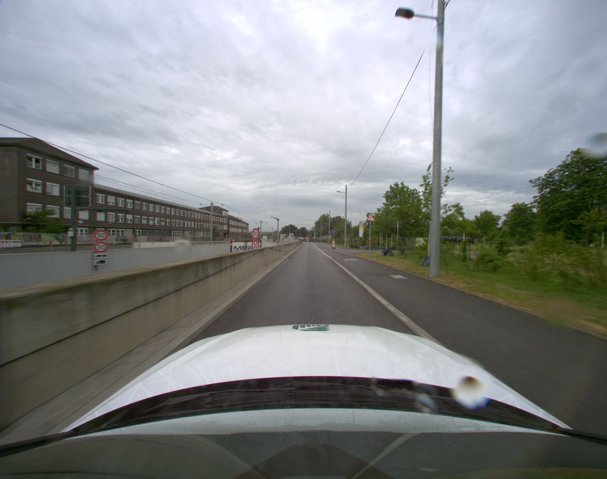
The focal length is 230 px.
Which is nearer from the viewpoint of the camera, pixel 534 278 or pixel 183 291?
pixel 183 291

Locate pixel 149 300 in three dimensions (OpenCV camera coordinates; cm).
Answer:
(-225, 88, 323)

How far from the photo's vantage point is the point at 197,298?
183 inches

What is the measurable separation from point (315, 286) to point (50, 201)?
5504 cm

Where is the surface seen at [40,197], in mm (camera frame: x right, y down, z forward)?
(-44051, -6661, 37447)

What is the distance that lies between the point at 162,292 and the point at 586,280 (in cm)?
1222

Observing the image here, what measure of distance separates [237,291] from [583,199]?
41.2 m

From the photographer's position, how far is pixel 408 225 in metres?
57.5

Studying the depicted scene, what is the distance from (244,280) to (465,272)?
9189 mm

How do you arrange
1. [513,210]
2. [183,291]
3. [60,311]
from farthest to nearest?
[513,210] > [183,291] > [60,311]

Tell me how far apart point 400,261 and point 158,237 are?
6827 centimetres

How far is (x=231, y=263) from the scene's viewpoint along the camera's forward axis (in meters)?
6.67

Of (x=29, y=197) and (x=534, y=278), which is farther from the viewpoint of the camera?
(x=29, y=197)

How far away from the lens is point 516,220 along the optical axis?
66.4 metres

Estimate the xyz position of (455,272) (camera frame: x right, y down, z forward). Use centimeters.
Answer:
(618, 141, 949)

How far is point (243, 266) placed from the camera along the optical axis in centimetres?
792

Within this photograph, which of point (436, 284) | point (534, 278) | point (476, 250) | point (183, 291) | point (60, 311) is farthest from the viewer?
point (476, 250)

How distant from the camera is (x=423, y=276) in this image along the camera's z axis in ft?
27.6

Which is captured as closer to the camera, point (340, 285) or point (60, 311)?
point (60, 311)

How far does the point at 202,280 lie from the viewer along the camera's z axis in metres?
4.78

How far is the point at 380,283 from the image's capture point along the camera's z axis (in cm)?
739

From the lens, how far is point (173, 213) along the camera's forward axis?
76.8 metres

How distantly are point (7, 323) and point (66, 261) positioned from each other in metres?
13.1
